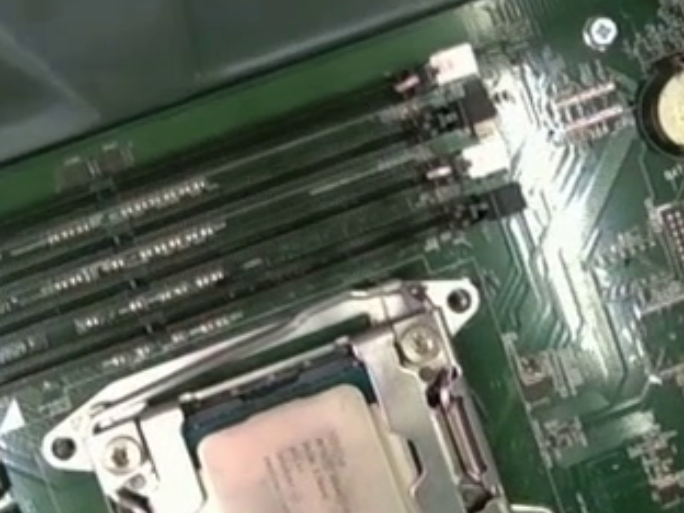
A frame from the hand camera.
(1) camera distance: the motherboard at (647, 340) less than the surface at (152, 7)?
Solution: No
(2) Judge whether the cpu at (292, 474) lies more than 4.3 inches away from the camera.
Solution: Yes
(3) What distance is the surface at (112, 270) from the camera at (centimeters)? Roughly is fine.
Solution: The range from the camera to the surface at (112, 270) is 19 centimeters.
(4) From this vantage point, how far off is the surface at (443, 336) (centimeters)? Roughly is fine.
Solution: The camera sees the surface at (443, 336) at a depth of 20 centimeters.
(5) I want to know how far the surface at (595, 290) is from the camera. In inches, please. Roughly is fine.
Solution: Relative to the camera, the surface at (595, 290) sits at a depth of 8 inches.
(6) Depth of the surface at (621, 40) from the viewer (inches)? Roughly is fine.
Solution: Measured from the camera, the surface at (621, 40) is 8 inches away.
